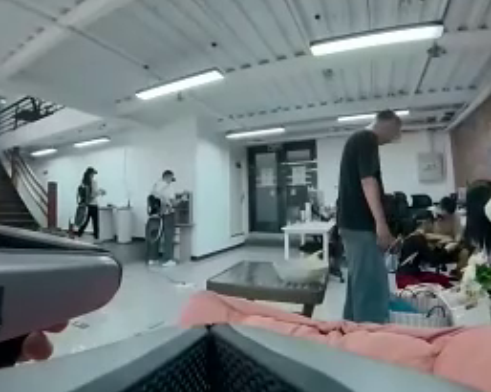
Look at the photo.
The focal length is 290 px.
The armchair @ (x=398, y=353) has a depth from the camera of 0.43 m.
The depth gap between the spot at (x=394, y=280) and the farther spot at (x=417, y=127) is 2.37 m.
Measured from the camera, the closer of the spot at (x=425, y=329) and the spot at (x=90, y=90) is the spot at (x=425, y=329).
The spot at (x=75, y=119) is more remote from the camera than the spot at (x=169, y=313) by 1.69 m.
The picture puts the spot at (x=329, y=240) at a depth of 3.87 m.
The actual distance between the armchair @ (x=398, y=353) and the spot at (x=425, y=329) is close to 0.07 m.
